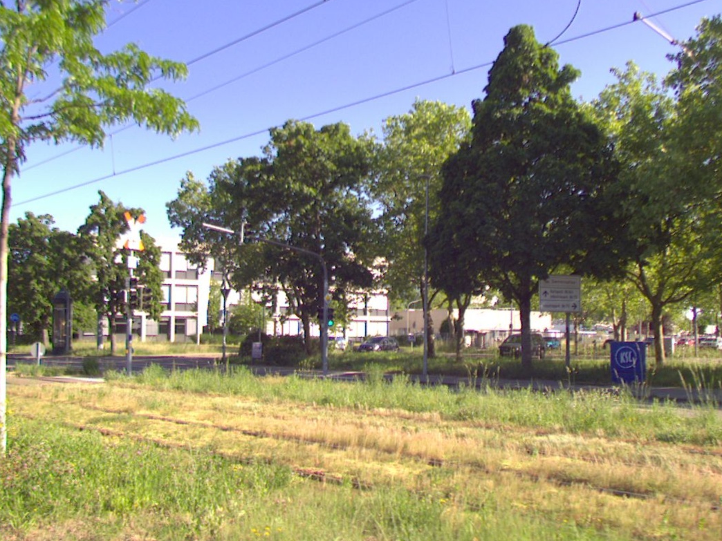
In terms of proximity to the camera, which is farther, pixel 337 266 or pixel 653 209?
pixel 337 266

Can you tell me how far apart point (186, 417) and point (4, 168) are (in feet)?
18.8

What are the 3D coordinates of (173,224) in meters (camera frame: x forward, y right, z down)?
(39.98, -10.86, -2.54)

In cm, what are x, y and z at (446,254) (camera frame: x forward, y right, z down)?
(2763, 339, -58)

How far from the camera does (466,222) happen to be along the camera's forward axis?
27473 millimetres

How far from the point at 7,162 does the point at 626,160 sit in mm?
27708

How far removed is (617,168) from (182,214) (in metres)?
23.0

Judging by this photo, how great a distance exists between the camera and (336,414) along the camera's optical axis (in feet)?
37.9

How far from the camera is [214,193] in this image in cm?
4600

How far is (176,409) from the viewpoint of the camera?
40.2 feet

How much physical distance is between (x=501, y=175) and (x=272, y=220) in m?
18.5

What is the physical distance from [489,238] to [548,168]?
3329 millimetres

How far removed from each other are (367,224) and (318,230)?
5324 millimetres

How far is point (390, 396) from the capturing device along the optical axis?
1346cm

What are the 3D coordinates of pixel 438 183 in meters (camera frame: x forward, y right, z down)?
(32.51, 3.62, -3.91)

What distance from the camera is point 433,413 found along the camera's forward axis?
12017mm

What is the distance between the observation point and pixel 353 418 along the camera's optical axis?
11.1 m

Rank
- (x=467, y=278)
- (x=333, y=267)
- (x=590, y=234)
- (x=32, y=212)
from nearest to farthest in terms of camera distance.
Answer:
(x=590, y=234) < (x=467, y=278) < (x=333, y=267) < (x=32, y=212)

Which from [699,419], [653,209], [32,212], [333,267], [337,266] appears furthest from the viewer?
[32,212]

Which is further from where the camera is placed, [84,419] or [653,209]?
[653,209]

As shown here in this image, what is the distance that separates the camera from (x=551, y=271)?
27202 mm

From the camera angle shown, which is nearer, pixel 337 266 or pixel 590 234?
pixel 590 234

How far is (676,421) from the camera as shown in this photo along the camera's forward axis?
10454 mm
